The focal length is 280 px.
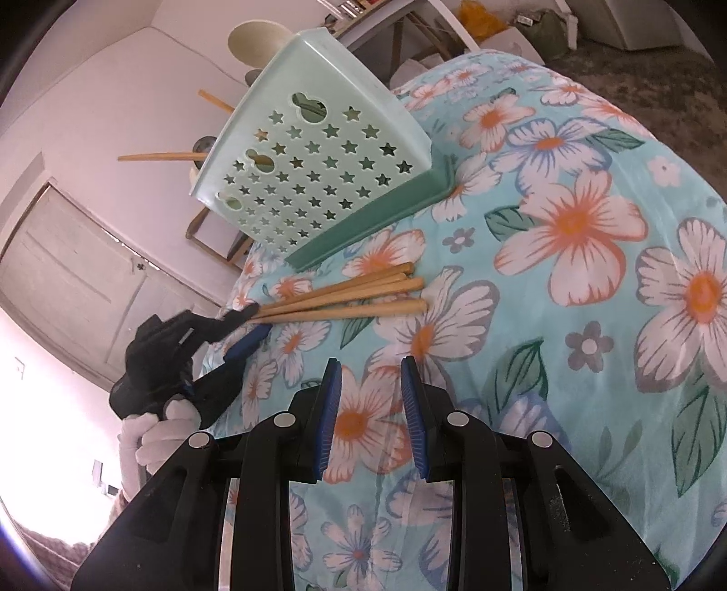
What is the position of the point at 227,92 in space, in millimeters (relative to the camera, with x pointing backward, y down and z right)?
(-1653, -1749, -1222)

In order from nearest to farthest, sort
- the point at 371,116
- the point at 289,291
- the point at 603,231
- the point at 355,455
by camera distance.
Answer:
the point at 603,231 → the point at 355,455 → the point at 371,116 → the point at 289,291

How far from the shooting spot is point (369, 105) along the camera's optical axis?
0.131 metres

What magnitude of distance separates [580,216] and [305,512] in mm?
194

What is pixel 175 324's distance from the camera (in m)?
0.192

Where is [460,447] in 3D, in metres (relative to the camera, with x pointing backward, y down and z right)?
(-0.067, 0.041, 0.025)

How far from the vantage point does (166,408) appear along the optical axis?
0.545 ft

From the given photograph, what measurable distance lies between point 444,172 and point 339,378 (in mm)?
147

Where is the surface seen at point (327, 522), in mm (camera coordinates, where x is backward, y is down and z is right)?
(-101, 107, -21)

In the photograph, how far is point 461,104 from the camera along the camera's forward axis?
0.202 m

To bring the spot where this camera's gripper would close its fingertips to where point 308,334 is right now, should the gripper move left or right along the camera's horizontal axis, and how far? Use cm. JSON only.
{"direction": "left", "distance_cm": 4.6}

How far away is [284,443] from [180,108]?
2411 mm

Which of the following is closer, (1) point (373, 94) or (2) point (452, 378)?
(2) point (452, 378)

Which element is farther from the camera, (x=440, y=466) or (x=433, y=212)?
(x=433, y=212)

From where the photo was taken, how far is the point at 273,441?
2.57 inches

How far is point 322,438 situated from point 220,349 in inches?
12.07

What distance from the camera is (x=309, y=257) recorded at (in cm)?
25.7

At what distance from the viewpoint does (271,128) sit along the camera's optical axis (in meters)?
0.148

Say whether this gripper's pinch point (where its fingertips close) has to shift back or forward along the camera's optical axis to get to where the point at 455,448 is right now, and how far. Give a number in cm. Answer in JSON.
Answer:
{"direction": "back", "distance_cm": 6.2}

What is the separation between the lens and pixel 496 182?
0.448 ft

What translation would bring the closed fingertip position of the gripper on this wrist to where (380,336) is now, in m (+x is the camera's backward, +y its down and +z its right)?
(-0.014, -0.017, 0.003)

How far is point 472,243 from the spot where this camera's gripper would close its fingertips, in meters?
0.080

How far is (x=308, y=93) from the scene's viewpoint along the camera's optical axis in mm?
125

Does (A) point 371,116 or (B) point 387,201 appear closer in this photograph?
(A) point 371,116

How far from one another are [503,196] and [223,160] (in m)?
0.194

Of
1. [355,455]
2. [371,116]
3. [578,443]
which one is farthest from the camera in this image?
[371,116]

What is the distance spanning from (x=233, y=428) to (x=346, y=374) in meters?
0.145
